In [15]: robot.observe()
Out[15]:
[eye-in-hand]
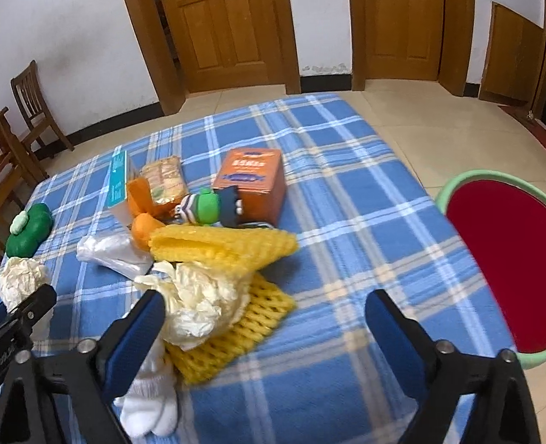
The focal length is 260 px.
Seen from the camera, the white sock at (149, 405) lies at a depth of 11.5 cm.
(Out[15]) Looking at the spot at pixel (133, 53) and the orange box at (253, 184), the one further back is the spot at pixel (133, 53).
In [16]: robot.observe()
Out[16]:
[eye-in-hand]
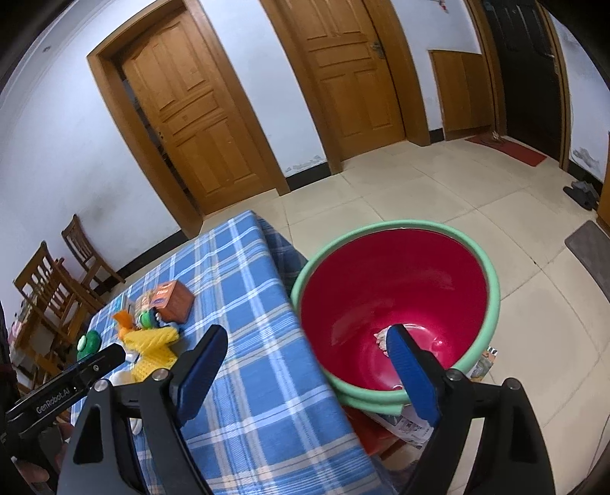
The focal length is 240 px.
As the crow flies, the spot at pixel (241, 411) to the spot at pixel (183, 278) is 28.0 cm.
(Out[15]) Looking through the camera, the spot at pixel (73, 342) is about 15.9 cm away.
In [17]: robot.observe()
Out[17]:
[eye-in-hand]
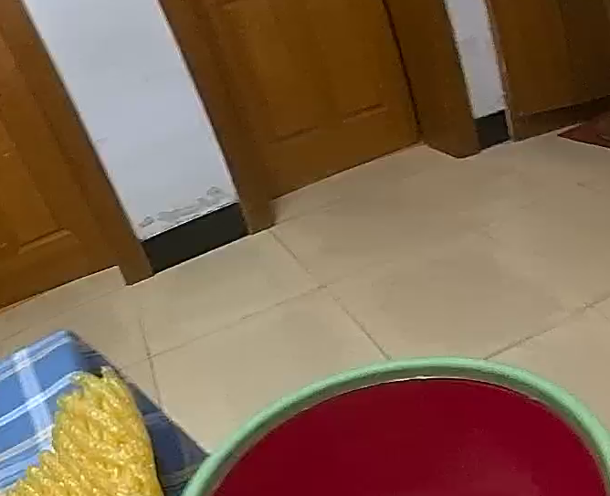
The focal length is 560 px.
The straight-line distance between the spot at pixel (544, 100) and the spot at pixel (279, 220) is 128.4 cm.
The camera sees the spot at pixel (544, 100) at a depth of 219.7 cm.
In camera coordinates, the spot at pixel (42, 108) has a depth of 155.6 cm.
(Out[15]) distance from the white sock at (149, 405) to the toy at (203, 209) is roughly 13.6 cm
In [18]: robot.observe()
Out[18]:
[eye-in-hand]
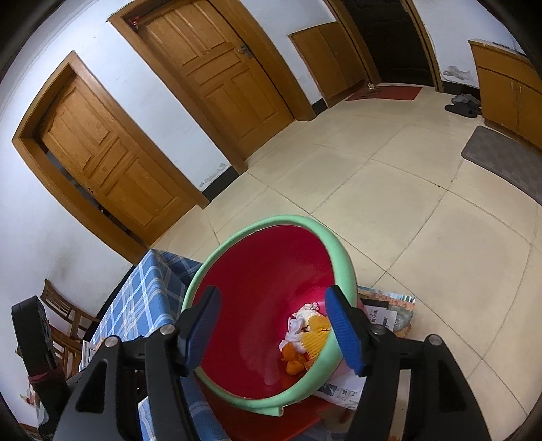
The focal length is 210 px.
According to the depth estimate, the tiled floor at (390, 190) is 86.2 cm from the camera.
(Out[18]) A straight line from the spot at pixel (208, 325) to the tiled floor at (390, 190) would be 100.4 cm long.
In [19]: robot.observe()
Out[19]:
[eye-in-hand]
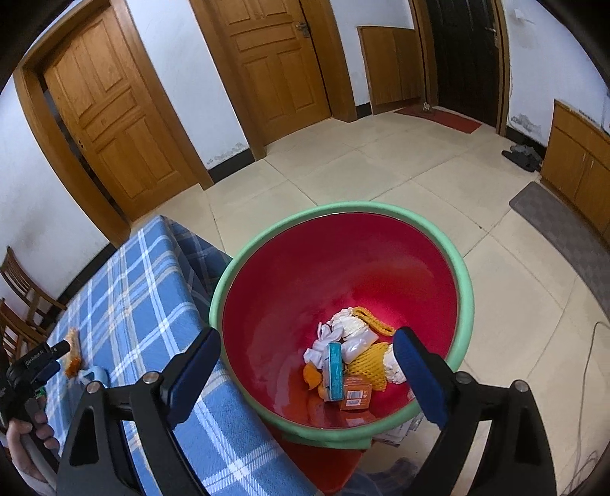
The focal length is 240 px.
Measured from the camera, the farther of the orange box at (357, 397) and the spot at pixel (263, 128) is the spot at pixel (263, 128).
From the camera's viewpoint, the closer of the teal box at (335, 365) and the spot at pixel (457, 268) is the spot at pixel (457, 268).
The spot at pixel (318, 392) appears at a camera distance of 34.4 cm.
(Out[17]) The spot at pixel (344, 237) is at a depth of 175.6 cm.
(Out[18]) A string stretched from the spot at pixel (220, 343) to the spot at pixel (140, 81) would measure 178.2 cm.
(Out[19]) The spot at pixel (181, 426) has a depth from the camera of 13.2 cm.
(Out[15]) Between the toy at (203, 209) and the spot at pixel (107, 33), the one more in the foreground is the toy at (203, 209).
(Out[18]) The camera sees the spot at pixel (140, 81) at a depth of 101.2 cm.
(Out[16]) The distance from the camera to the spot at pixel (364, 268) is 36.6 cm.
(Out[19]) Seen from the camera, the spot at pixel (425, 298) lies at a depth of 25.8 cm.
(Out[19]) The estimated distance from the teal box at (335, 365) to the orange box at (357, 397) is 6.1 cm.
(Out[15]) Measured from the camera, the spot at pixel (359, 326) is 15.0 cm away.
